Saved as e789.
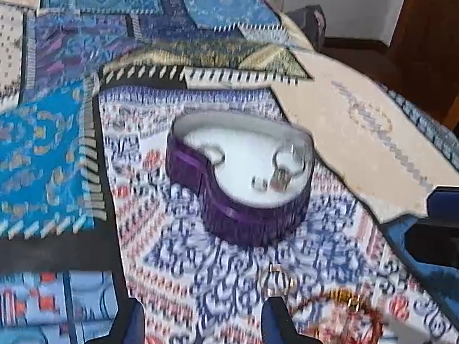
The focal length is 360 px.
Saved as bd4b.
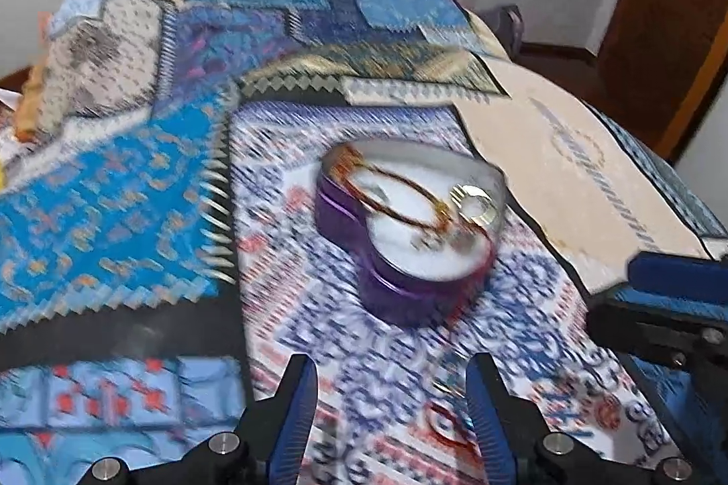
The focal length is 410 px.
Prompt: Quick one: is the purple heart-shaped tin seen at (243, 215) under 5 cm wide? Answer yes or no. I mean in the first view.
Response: no

